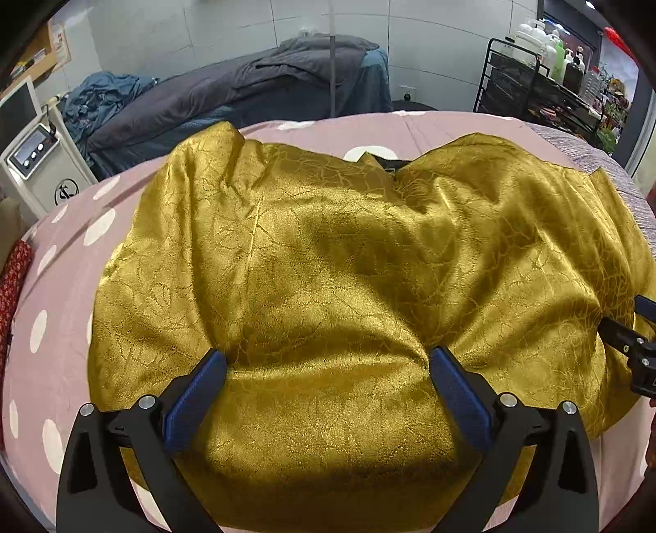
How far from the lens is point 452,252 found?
0.376 ft

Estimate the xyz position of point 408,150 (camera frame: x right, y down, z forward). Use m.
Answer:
(0.104, -0.161, 0.285)

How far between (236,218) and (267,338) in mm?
64

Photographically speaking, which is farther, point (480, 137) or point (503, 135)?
point (503, 135)

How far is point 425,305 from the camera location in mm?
112

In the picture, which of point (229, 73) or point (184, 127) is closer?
point (229, 73)

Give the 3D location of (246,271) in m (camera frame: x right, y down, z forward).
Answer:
(-0.039, -0.002, 0.116)

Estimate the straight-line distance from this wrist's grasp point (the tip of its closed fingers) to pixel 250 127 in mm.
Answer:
389

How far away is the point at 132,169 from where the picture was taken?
1.152ft

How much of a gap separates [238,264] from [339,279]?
0.163 feet

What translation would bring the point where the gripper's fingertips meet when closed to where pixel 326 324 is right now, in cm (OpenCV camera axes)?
(0.0, -1.3, -2.1)

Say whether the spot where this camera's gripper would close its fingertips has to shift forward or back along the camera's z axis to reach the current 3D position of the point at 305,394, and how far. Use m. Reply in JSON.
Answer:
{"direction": "back", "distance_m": 0.031}

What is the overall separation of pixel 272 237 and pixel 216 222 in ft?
0.123

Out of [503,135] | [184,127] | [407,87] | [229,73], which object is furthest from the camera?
[407,87]

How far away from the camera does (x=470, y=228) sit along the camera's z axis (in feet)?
0.376

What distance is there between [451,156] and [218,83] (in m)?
0.840

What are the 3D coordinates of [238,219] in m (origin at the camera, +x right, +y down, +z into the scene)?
(-0.046, -0.029, 0.123)

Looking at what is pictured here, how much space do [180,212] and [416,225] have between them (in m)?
0.131

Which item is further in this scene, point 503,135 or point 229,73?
point 229,73

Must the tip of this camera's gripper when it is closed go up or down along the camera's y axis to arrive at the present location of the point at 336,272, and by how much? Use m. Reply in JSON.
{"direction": "up", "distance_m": 0.036}

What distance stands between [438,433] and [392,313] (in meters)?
0.059

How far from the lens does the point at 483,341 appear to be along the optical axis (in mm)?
103

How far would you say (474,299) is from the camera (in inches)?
4.28

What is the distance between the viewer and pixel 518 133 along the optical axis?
0.298m

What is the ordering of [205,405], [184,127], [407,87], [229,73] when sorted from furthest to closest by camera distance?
1. [407,87]
2. [184,127]
3. [229,73]
4. [205,405]

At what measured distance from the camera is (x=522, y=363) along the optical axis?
0.092 m

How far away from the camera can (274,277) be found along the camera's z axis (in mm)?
114
